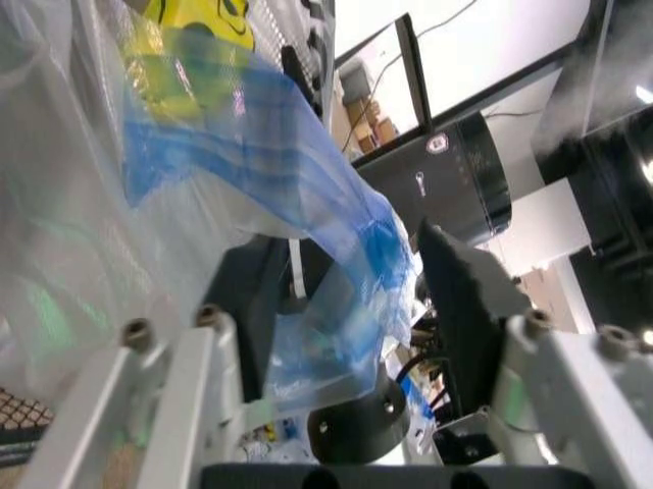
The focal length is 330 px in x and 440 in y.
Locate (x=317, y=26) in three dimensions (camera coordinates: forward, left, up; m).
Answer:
(0.198, 0.004, 0.099)

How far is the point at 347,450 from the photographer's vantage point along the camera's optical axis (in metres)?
0.196

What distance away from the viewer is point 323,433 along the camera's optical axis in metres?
0.206

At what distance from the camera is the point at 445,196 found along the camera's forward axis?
65.6 cm

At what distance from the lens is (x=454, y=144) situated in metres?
0.671

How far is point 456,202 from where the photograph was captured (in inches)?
25.59

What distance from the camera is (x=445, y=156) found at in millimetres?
670

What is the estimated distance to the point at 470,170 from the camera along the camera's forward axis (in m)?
0.655

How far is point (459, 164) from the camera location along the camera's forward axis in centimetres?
66.1

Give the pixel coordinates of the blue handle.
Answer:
(337,234)
